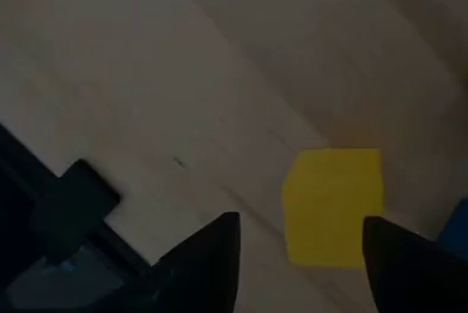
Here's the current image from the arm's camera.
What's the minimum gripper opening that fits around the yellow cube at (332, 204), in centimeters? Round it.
roughly 3 centimeters

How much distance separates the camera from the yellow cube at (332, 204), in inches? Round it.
roughly 5 inches

